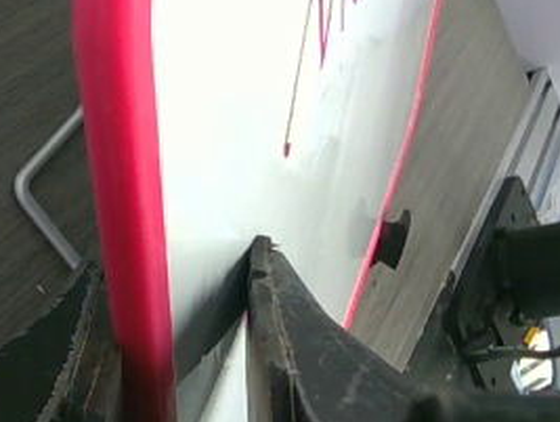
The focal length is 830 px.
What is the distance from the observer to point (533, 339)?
1.970 feet

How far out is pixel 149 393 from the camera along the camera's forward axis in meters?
0.11

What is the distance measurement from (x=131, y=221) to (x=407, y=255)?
1.374ft

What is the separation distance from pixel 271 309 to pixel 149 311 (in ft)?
0.06

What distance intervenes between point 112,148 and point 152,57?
10 mm

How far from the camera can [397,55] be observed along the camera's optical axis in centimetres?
29.8

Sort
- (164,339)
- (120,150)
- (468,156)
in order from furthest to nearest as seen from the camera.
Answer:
(468,156), (164,339), (120,150)

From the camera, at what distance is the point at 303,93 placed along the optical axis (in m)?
0.16

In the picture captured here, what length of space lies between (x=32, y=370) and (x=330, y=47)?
10.8 cm

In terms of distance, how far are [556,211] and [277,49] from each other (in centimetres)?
67.5

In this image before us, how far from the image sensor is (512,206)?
641 mm

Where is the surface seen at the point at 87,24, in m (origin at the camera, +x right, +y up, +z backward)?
(-0.019, 0.018, -0.079)

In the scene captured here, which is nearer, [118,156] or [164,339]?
[118,156]

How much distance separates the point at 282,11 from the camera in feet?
0.42

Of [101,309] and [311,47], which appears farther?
[311,47]

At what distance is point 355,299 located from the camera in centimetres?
37.5

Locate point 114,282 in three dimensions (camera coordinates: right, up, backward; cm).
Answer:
(-2.0, -0.8, -9.8)

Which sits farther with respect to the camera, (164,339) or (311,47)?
(311,47)

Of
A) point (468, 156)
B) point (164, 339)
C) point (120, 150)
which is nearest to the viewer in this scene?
point (120, 150)

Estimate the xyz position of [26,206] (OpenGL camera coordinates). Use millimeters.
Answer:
(-84, 1, -267)

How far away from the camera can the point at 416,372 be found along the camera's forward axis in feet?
1.55

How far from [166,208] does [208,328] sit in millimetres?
37

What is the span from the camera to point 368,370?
3.65 inches
